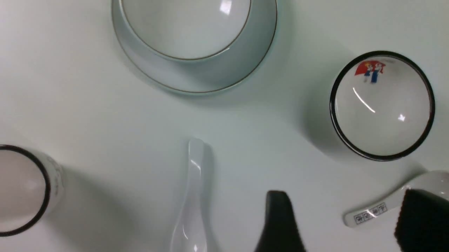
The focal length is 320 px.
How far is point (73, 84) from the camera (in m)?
0.354
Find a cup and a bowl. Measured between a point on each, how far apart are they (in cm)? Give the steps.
Cup: pixel (32, 183), depth ≈ 29.5 cm
Bowl: pixel (382, 99), depth ≈ 36.8 cm
Difference in the image plane ≈ 36.9 cm
Depth difference = 36.8 - 29.5 = 7.3 cm
Straight-line distance = √(difference in the image plane² + depth difference²) = √(36.9² + 7.3²) = 37.6 cm
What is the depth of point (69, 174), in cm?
35.0
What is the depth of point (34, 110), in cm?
34.9
